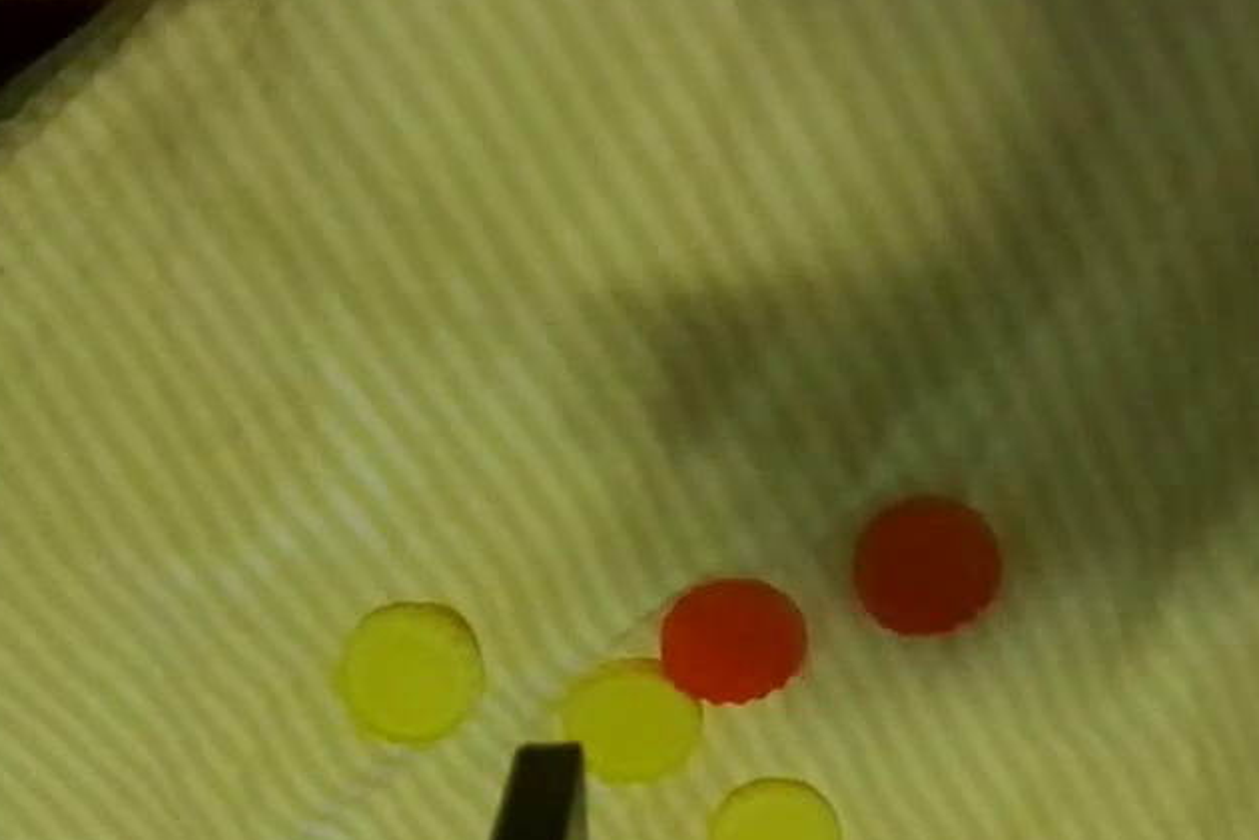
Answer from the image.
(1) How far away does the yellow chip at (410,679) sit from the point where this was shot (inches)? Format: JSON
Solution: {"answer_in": 13.0}
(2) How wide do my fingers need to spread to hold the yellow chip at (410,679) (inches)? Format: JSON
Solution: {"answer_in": 1.3}
